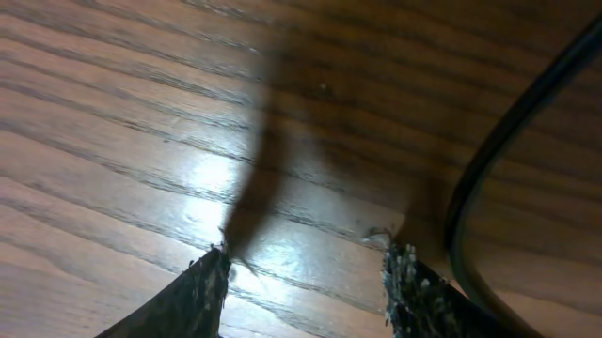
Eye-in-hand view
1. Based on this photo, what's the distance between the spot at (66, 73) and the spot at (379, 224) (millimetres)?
about 99 millimetres
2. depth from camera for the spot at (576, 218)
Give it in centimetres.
about 8.5 centimetres
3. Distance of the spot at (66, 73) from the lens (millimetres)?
about 83 millimetres
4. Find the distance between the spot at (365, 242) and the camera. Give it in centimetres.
about 9.6 centimetres
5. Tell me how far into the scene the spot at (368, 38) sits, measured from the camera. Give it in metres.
about 0.072 metres
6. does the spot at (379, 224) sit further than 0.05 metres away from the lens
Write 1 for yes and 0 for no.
1
